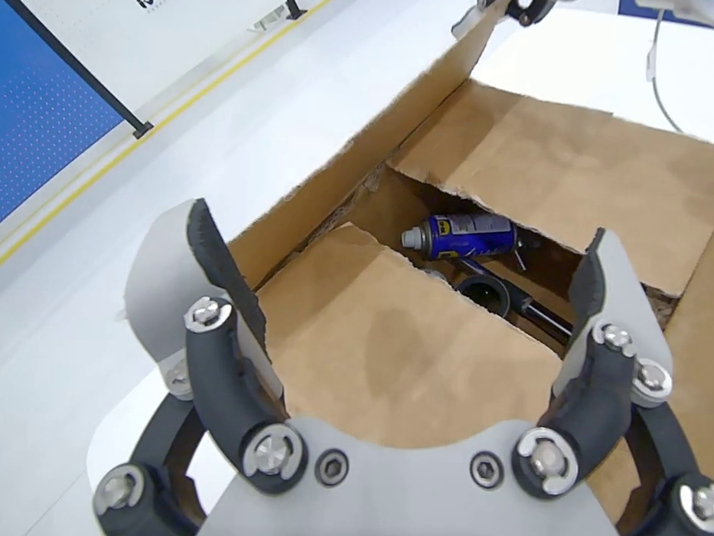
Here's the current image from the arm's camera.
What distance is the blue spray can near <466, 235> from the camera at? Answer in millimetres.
It's 360 mm away.
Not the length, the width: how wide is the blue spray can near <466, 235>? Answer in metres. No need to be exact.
About 0.04 m across.
